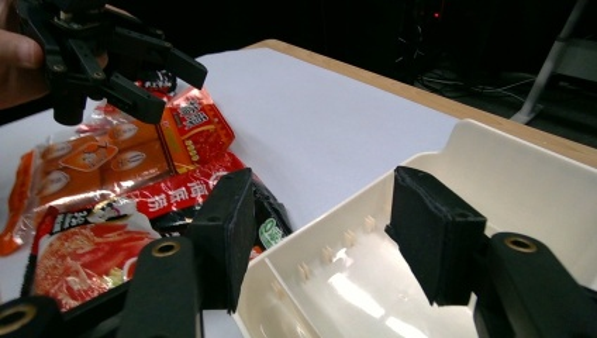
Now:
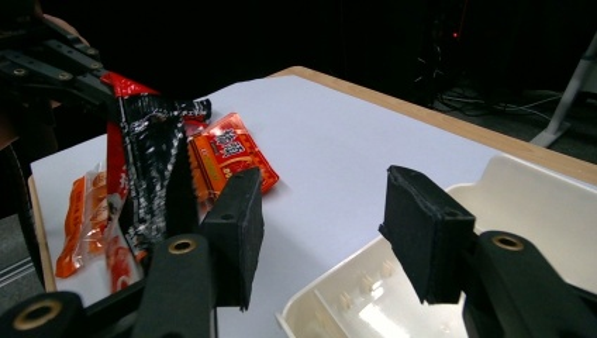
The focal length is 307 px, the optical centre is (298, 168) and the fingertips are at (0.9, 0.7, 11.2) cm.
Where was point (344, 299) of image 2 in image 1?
[302, 269]
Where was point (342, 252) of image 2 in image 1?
[298, 218]
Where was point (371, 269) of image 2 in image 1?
[331, 239]
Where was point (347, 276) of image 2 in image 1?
[304, 246]
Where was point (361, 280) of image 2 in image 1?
[320, 250]
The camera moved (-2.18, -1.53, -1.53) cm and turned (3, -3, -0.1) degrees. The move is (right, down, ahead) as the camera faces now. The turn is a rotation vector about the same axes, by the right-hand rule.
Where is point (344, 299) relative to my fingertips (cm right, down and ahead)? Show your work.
Match in image 1: (302, 269)
Lens distortion: small
With the camera's turn undone = (302, 269) rotated by (-3, 3, 0.1) degrees = (318, 287)
Disparity in x = 318 − 344 = -26 px
Pixels from centre = 318 − 298 = 20 px
Depth = (focal length × move right − pixels from centre × move ahead) / disparity = (307 × (-2.18) − 20 × (-1.53)) / (-26) = (-669.26 − (-30.6)) / (-26) = -638.66 / (-26) = 24.6 cm
Right of the camera = (x − centre x) × depth / focal length = (344 − 298) × 24.6 / 307 = 3.7 cm
Down from the camera = (y − centre y) × depth / focal length = (299 − 168) × 24.6 / 307 = 10.5 cm
Offset = (right, down, depth) − fingertips = (3.7, 10.5, 24.6) − (0.9, 0.7, 11.2) = (2.8, 9.8, 13.4) cm
Would closing now pinch that exact spot? no
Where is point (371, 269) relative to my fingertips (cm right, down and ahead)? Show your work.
Match in image 1: (331, 239)
Lens distortion: small
With the camera's turn undone = (331, 239) rotated by (-3, 3, 0.1) degrees = (348, 257)
Disparity in x = 348 − 371 = -23 px
Pixels from centre = 348 − 298 = 50 px
Depth = (focal length × move right − pixels from centre × move ahead) / disparity = (307 × (-2.18) − 50 × (-1.53)) / (-23) = (-669.26 − (-76.5)) / (-23) = -592.76 / (-23) = 25.8 cm
Right of the camera = (x − centre x) × depth / focal length = (371 − 298) × 25.8 / 307 = 6.1 cm
Down from the camera = (y − centre y) × depth / focal length = (269 − 168) × 25.8 / 307 = 8.5 cm
Offset = (right, down, depth) − fingertips = (6.1, 8.5, 25.8) − (0.9, 0.7, 11.2) = (5.2, 7.8, 14.6) cm
Would closing now pinch that exact spot? no
